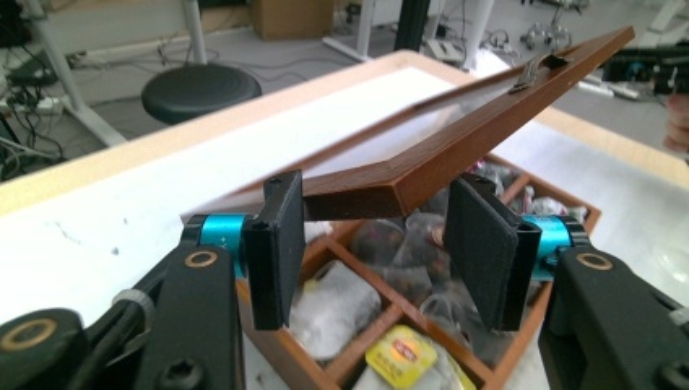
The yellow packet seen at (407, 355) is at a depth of 0.18 m.
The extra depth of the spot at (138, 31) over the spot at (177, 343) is 1.50 m.
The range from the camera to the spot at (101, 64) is 1.97 m.
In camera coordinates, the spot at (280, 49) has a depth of 2.35 m.
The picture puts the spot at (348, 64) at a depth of 2.27 m.
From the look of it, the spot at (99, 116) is 1.59 m from the camera.
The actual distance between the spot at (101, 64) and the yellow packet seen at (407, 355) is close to 2.42 m.
